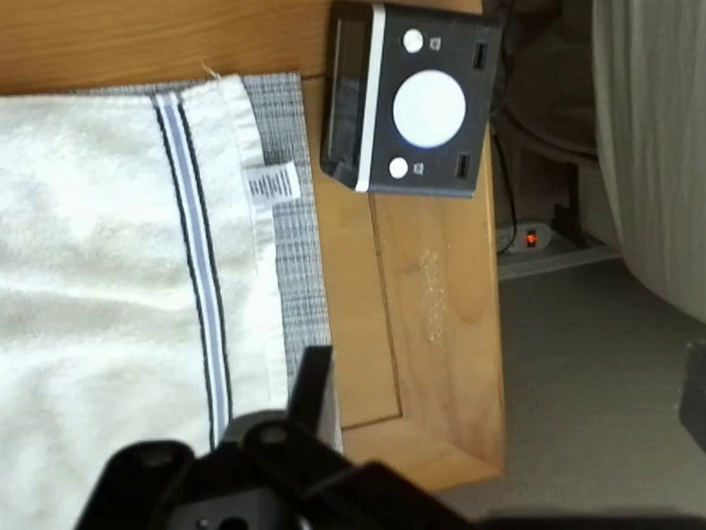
**What's the z-distance of pixel (687, 500) from the camera?**
550 millimeters

**Compute the depth of the large round white button at (428, 110) in camera coordinates.**
344 millimeters

**need distance the large round white button at (428, 110) to pixel (687, 500)**
437 millimeters

**Looking at this photo, what's the depth of pixel (352, 76)?**
352 millimeters

**How far back from the lens is pixel (191, 436)?**
474 millimeters

**Camera-to-pixel (693, 49) range?**
569 millimeters

